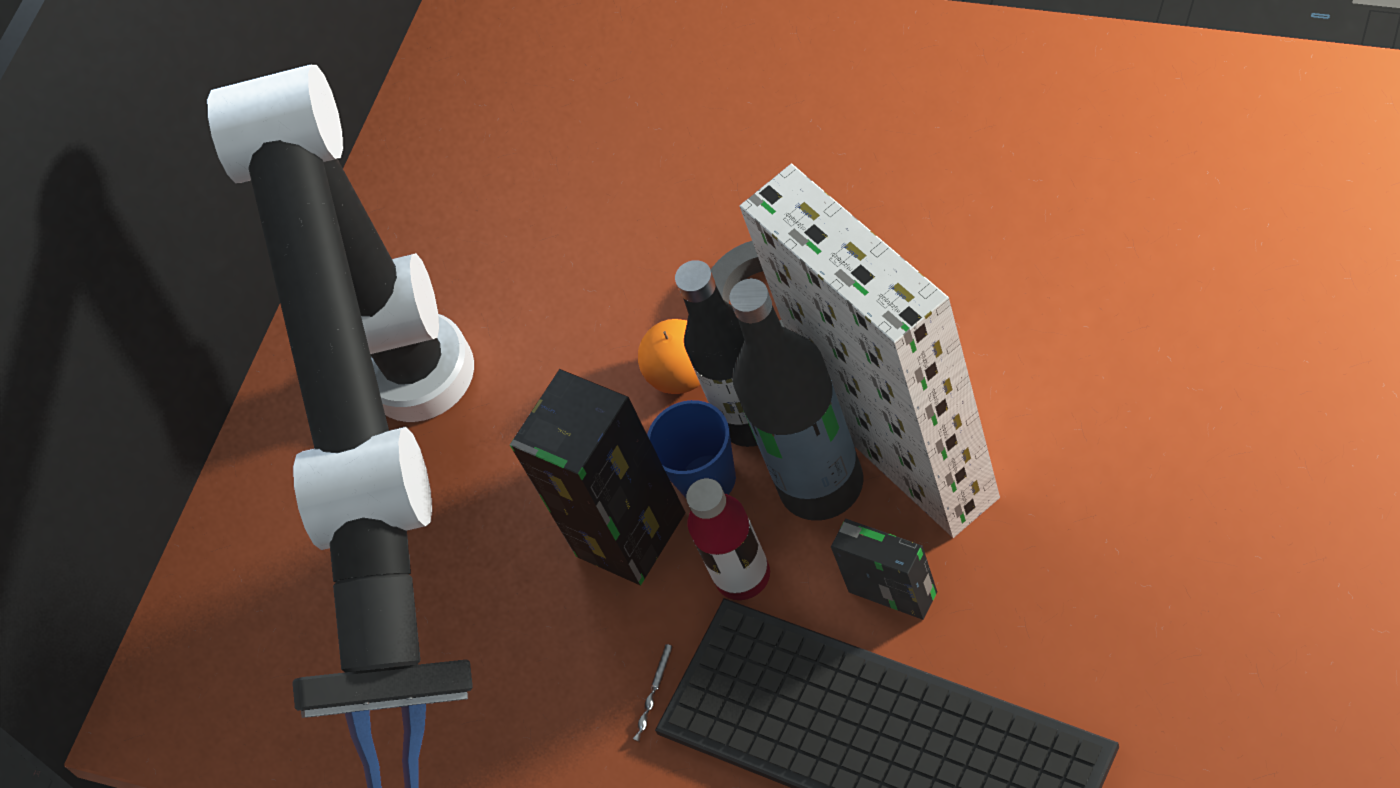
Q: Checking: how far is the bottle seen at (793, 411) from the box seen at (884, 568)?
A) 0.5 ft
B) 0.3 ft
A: A
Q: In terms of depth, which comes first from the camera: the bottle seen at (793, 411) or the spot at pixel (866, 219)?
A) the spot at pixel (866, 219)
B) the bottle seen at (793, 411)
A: B
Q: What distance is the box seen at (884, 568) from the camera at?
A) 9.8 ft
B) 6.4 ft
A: B
